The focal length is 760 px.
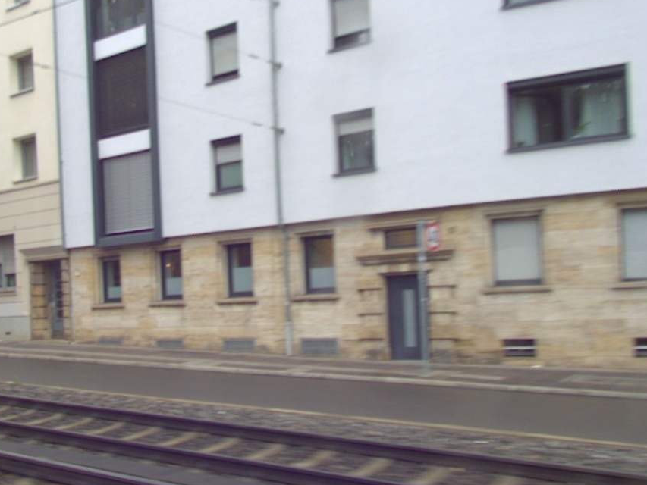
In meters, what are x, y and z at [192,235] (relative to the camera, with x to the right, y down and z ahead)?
(-3.78, -0.22, 21.61)

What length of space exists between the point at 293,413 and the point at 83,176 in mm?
15010

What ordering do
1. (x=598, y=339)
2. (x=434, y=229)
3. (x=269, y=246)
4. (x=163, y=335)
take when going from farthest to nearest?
(x=163, y=335), (x=269, y=246), (x=434, y=229), (x=598, y=339)

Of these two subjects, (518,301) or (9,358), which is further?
(9,358)

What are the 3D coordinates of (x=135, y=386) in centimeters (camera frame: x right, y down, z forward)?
(-395, 296, 1551)

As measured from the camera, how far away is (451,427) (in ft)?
34.0

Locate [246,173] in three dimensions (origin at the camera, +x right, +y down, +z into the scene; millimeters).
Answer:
(-2099, -1814, 20730)

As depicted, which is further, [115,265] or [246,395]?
[115,265]

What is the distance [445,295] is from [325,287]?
11.4ft

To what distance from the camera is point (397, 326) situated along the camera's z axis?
62.0ft

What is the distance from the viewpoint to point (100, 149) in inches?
923

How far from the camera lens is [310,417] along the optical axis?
1046cm

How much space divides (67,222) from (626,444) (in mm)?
19587

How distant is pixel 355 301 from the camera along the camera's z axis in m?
19.3

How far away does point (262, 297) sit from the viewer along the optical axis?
67.6ft

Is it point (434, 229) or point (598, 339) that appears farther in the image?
point (434, 229)

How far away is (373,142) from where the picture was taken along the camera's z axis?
1956 cm

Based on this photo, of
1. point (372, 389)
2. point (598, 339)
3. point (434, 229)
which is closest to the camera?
point (372, 389)

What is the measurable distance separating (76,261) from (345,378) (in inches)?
469

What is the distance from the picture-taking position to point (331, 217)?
19.5 meters

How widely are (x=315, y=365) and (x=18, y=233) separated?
42.3 feet

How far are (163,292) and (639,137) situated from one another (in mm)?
13128

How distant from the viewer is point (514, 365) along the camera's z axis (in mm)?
17570
